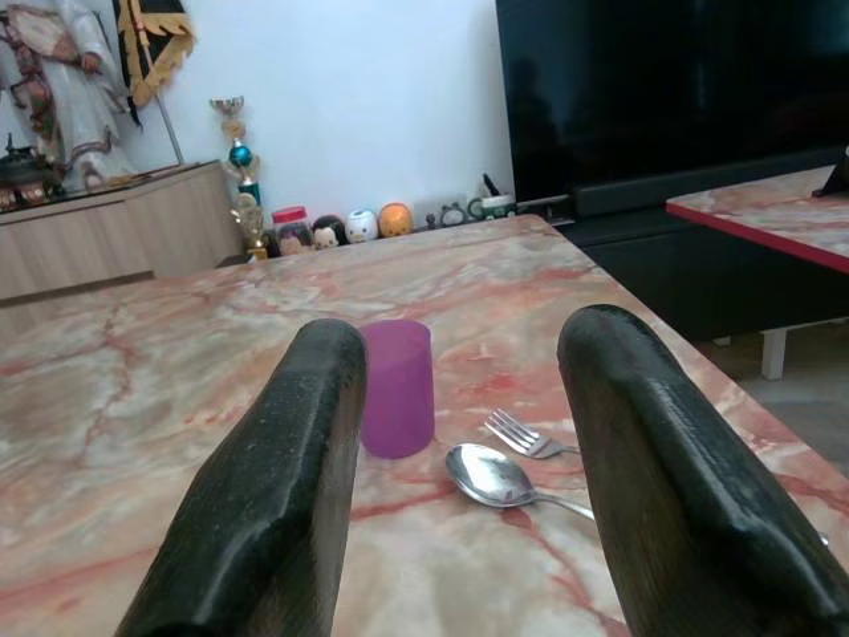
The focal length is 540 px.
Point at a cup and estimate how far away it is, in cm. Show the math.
Pixel: (395, 386)
Endpoints: (397, 320), (397, 458)
Size in pixels = 458 − 320 = 138 px
True size ≈ 9.9 cm
Depth = focal length × true size ÷ size in pixels = 540 × 9.9 ÷ 138 = 38.7 cm
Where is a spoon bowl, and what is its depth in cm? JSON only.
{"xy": [484, 475], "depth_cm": 32.4}
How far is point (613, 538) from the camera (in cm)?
8.2
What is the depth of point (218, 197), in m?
1.52
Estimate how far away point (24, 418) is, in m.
0.55
